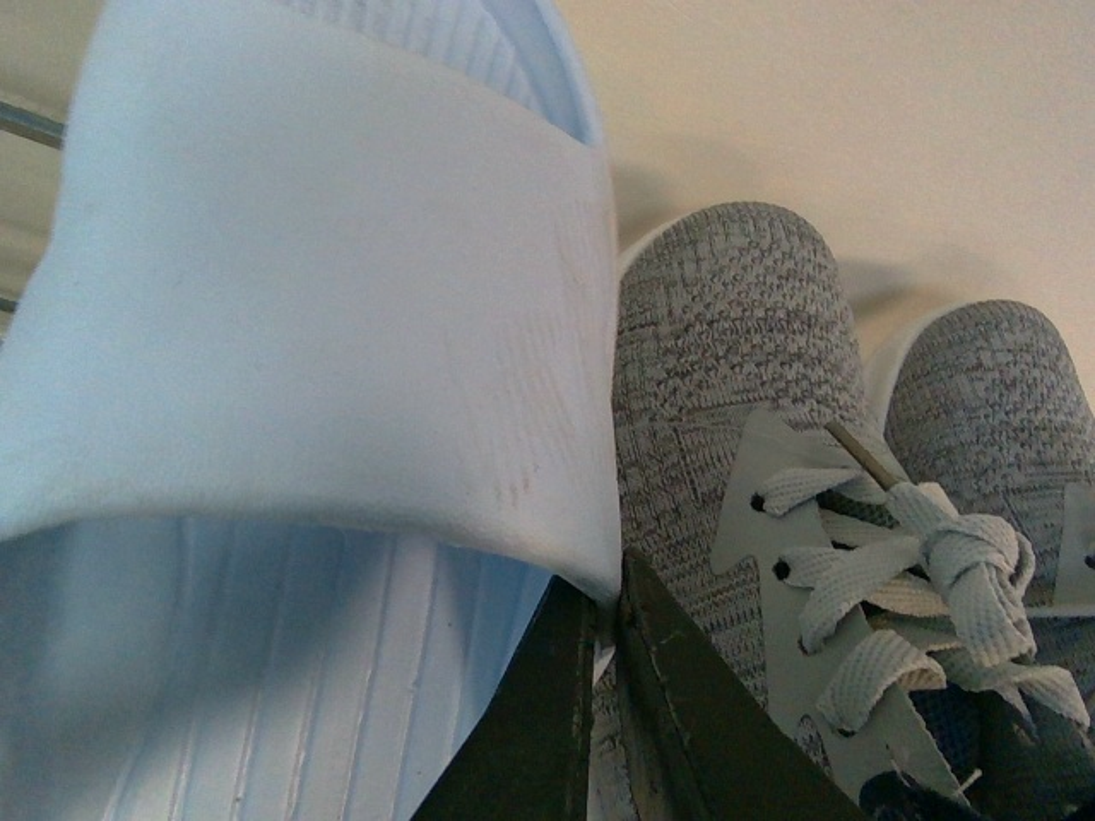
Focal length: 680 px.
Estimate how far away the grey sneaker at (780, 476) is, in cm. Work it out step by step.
Actual size ≈ 13.5 cm
Endpoints: (633, 257), (974, 765)
Apparent size = √((974 − 633)² + (765 − 257)²) = 612 px
Depth = focal length × actual size ÷ apparent size = 680 × 13.5 ÷ 612 = 15.0 cm
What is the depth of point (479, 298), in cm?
8.4
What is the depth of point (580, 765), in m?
0.061
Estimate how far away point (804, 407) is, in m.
0.150
